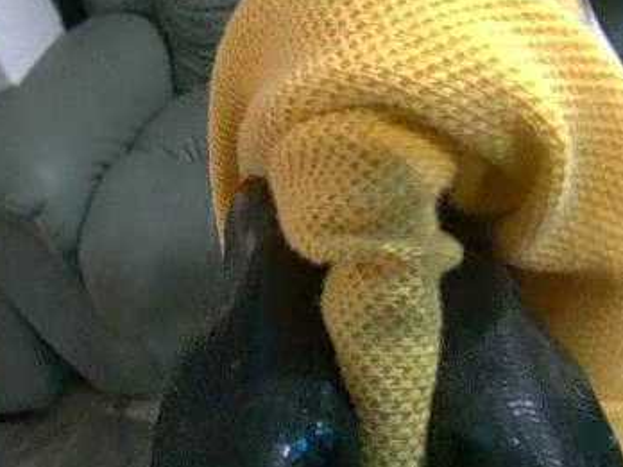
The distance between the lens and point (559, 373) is 6.2 cm.
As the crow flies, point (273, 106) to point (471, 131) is 1.8 cm.
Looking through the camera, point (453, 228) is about 7.2 cm away.
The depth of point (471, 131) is 6.1 cm.
